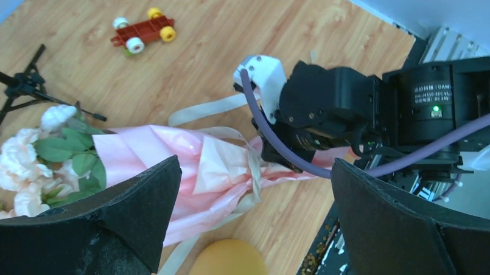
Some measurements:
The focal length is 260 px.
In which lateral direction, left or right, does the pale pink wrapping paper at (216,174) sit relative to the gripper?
It's left for the pale pink wrapping paper at (216,174).

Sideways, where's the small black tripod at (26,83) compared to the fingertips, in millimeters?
Should be 359 mm to the left.

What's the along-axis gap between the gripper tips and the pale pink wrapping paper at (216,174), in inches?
Around 4.5 in to go.

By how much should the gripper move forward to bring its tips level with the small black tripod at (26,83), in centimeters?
About 23.0 cm, forward only.

